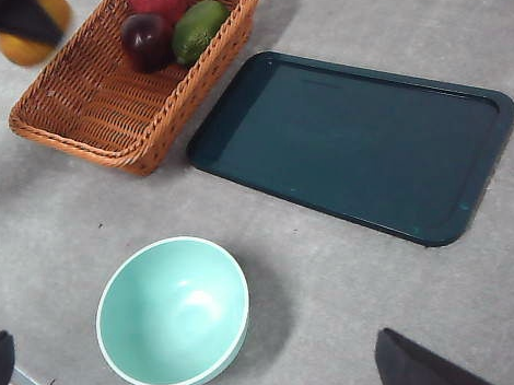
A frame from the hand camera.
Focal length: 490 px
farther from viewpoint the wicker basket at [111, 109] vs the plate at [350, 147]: wicker basket
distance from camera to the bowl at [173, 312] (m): 0.42
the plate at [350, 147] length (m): 0.27
